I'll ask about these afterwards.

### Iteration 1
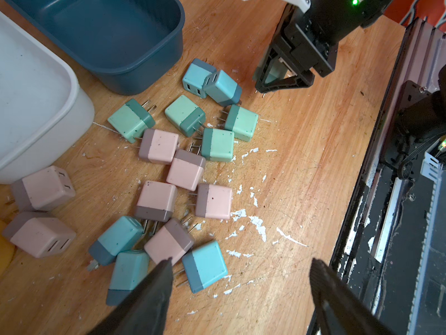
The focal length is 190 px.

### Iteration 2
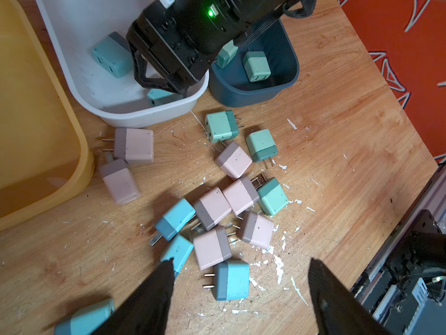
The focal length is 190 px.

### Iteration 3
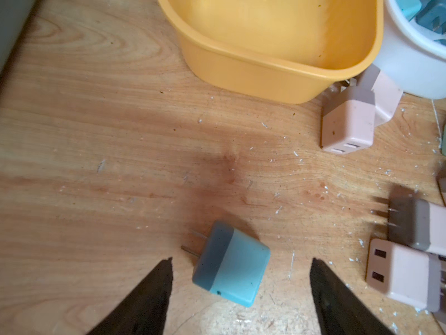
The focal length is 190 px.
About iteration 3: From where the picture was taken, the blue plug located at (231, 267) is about 12.5cm away.
